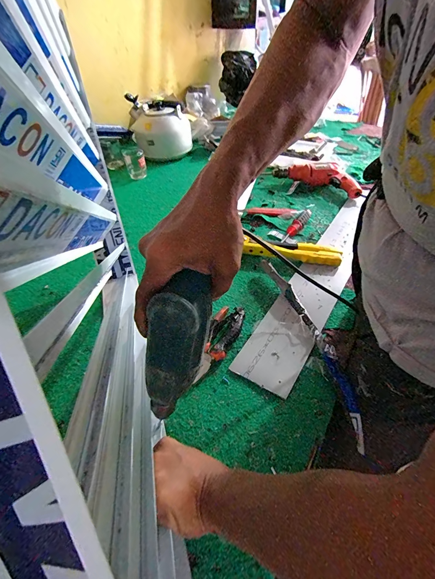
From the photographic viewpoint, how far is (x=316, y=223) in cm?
73.8

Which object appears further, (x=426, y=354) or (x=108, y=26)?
(x=108, y=26)

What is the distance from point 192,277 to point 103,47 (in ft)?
4.59

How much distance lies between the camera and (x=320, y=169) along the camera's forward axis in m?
0.85

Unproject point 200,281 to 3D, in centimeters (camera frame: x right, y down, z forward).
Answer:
(-1.6, -0.8, 25.8)

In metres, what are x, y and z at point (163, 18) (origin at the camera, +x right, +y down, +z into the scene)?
(-0.251, -1.256, 1.290)

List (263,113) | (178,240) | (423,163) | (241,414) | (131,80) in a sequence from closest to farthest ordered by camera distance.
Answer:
1. (423,163)
2. (178,240)
3. (263,113)
4. (241,414)
5. (131,80)

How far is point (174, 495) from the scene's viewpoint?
0.919 ft

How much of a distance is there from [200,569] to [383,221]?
44.5 cm

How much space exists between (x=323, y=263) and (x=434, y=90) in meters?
0.47

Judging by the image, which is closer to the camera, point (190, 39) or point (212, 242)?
point (212, 242)

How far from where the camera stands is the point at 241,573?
0.976 feet

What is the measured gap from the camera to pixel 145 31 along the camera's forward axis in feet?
4.12

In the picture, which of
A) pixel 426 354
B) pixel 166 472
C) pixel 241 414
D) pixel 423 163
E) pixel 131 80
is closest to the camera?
pixel 423 163

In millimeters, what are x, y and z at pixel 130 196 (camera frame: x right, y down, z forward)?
(-276, -294, 883)

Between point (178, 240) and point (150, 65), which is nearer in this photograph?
point (178, 240)

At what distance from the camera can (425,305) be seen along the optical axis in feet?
1.07

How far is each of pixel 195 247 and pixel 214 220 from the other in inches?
1.18

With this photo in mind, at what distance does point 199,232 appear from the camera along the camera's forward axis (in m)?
0.24

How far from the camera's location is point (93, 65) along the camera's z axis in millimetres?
1133

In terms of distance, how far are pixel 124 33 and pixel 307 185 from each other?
1.08 m

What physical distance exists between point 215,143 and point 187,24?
0.82m

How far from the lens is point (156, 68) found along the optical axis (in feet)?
4.42
